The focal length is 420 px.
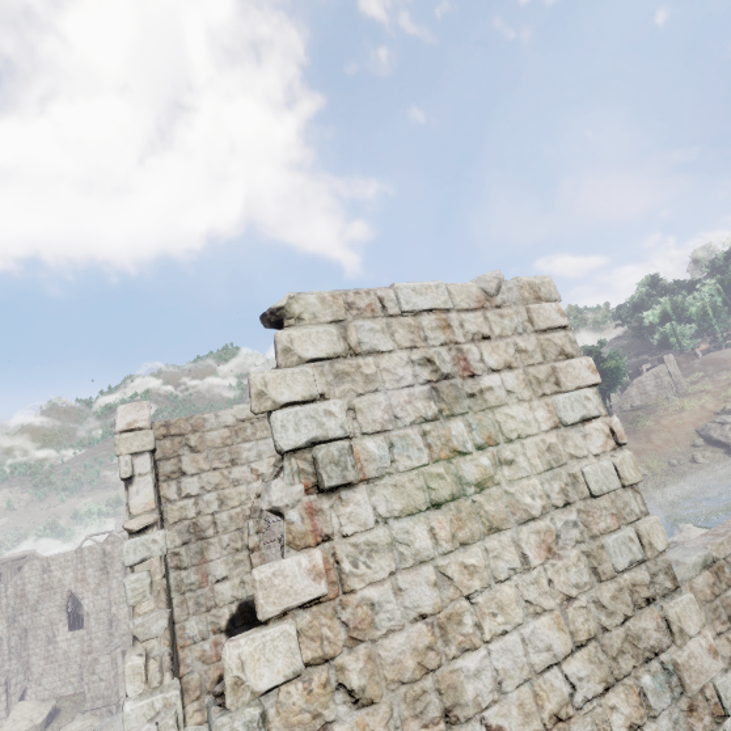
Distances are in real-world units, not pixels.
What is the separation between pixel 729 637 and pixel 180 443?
9851 mm

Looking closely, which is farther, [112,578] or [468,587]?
[112,578]

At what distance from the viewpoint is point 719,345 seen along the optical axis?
2953 inches

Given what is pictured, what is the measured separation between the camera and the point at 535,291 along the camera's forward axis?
5.93 metres

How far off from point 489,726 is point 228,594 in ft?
19.0

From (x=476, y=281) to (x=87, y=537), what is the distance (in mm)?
77999

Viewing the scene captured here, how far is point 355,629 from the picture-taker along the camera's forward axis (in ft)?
11.9

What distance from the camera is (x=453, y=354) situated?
5.00m

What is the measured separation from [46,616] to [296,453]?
1624 inches

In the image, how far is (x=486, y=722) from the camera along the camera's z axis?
3831 millimetres

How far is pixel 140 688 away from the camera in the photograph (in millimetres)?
4798

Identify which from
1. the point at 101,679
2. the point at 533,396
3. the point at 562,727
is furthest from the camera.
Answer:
the point at 101,679

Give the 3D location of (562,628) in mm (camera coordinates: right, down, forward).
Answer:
(1969, 2635, 4425)

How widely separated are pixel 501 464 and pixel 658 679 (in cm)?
270

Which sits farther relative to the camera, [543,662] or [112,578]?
[112,578]

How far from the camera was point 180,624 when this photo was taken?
768 centimetres

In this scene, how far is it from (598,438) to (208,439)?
712cm

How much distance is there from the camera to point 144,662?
16.1 feet

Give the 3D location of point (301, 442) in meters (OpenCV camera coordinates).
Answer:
(-0.59, 0.70, 3.86)

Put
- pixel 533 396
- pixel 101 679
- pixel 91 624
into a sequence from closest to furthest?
pixel 533 396 → pixel 101 679 → pixel 91 624

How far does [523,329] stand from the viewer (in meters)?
5.60

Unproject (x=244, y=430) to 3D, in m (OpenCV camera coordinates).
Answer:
(-2.68, 1.42, 9.17)

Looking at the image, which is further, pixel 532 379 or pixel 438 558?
pixel 532 379
